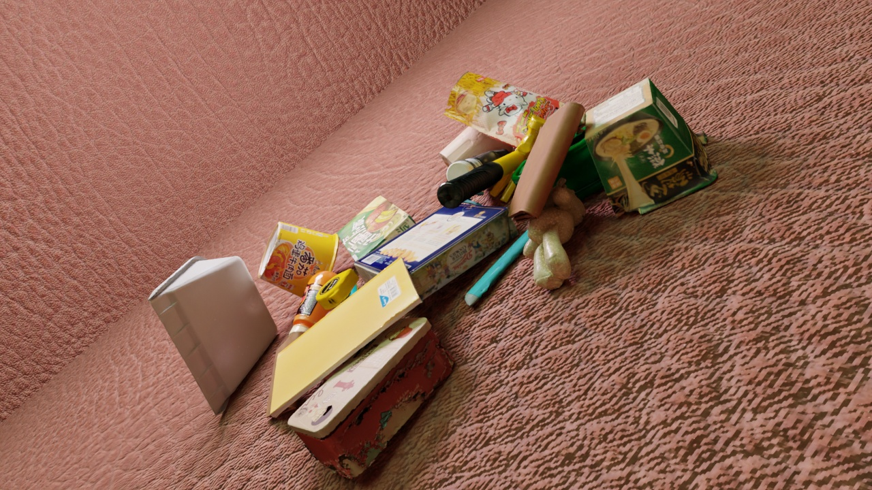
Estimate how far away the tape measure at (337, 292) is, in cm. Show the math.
Edges: (319, 304), (356, 272)
Actual size parallel to the image plane ~ 6.8 cm
Size in pixels = sqrt((356 - 319)**2 + (304 - 272)**2) = 49 px
Focal length ~ 630 px
Depth = focal length * actual size / size in pixels = 630 * 6.8 / 49 = 87.4 cm
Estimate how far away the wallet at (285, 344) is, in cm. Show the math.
Edges: (294, 324), (280, 414)
Actual size parallel to the image plane ~ 12.3 cm
Size in pixels = sqrt((294 - 280)**2 + (414 - 324)**2) = 91 px
Depth = focal length * actual size / size in pixels = 630 * 12.3 / 91 = 85.2 cm
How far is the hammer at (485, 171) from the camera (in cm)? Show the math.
Edges: (439, 201), (544, 122)
Actual size parallel to the image plane ~ 17.4 cm
Size in pixels = sqrt((544 - 439)**2 + (201 - 122)**2) = 131 px
Depth = focal length * actual size / size in pixels = 630 * 17.4 / 131 = 83.7 cm
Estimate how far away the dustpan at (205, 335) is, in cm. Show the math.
Edges: (184, 262), (249, 372)
Actual size parallel to the image plane ~ 22.1 cm
Size in pixels = sqrt((249 - 184)**2 + (372 - 262)**2) = 128 px
Depth = focal length * actual size / size in pixels = 630 * 22.1 / 128 = 108.8 cm
